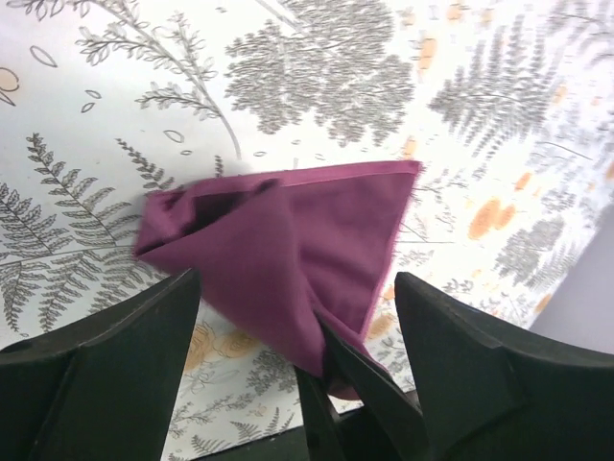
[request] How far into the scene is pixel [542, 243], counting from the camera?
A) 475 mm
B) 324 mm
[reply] A) 475 mm
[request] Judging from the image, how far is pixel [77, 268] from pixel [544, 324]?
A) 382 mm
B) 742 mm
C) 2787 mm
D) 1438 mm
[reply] B) 742 mm
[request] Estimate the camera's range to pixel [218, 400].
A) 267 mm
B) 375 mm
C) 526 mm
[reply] A) 267 mm
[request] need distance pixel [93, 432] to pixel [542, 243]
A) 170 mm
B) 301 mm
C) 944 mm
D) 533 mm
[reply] D) 533 mm
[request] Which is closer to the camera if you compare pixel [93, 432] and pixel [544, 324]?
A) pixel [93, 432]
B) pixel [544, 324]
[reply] A) pixel [93, 432]
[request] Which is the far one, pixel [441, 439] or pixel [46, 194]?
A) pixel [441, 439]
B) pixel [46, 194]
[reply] B) pixel [46, 194]
